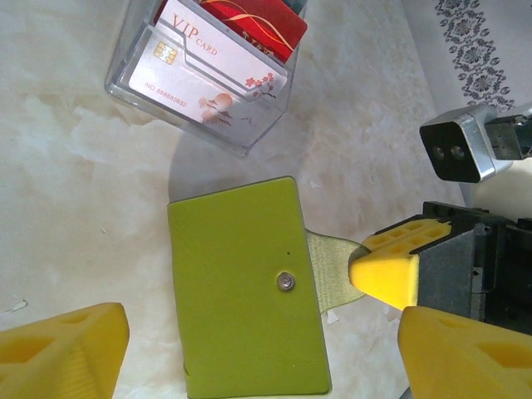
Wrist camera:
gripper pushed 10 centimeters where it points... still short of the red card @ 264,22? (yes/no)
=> yes
